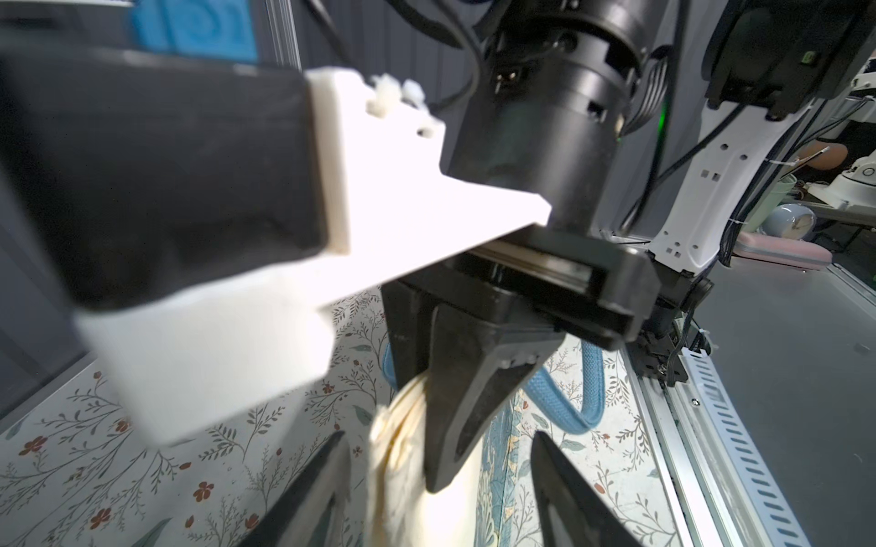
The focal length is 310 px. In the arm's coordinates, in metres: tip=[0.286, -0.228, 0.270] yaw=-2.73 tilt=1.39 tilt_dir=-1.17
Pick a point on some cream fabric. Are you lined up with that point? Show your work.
Cream fabric: at (404, 473)
Going straight down, the gripper lands at: (438, 449)
Error right in the picture ~ -0.011 m
Error up in the picture ~ -0.004 m
Picture right, in the arm's axes = (cos(yaw), sin(yaw)) = (cos(-2.73), sin(-2.73)) = (-0.916, -0.400)
Picture up, in the arm's axes = (-sin(yaw), cos(yaw)) = (0.400, -0.916)
Move = error right * picture right + error up * picture up = -0.011 * (-0.916, -0.400) + (-0.004) * (0.400, -0.916) = (0.008, 0.008) m
Target = tip + move = (0.286, -0.228) + (0.008, 0.008) = (0.294, -0.220) m
Length of the move = sqrt(0.008**2 + 0.008**2) = 0.011 m
Lined up (within 0.02 m)? 0.011 < 0.02, so yes
